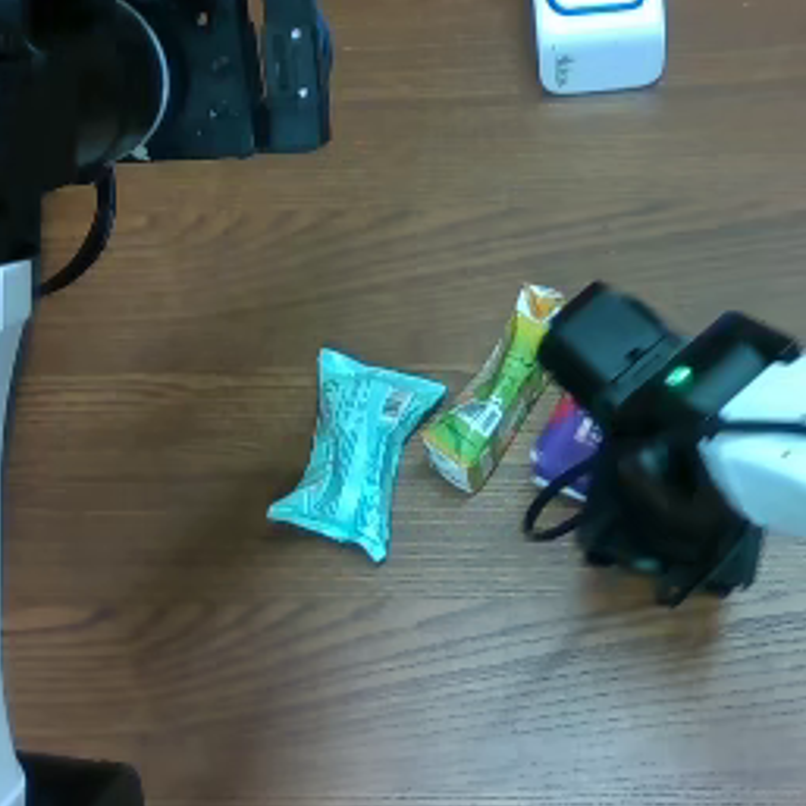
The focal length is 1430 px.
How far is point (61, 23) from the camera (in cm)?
43.4
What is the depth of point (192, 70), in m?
0.514
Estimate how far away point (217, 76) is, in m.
0.513
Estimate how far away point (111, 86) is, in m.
0.450
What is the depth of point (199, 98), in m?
0.516
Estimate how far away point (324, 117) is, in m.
0.532
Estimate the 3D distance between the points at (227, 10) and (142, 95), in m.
0.053
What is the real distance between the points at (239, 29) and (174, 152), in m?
0.051
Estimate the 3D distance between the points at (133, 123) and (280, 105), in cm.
7.3
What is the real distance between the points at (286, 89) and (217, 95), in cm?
2.8
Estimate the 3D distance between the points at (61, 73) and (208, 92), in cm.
13.0
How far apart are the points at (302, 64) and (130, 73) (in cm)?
8.1
